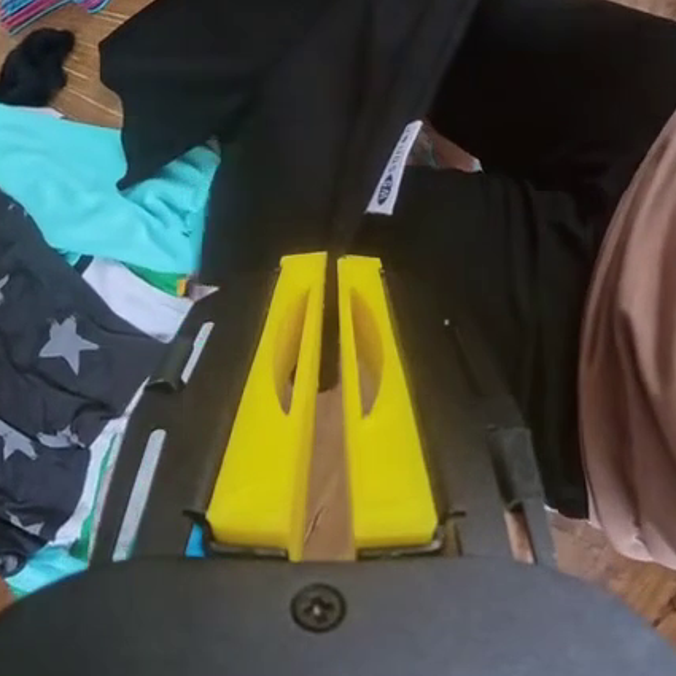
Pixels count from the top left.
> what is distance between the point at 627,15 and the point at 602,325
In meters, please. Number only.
0.312
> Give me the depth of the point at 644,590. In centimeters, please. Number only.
88.6
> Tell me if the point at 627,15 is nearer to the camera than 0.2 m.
no
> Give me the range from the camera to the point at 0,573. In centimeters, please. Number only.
51.7
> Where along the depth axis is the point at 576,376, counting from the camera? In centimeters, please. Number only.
33.9
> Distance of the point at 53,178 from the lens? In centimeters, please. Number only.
52.3
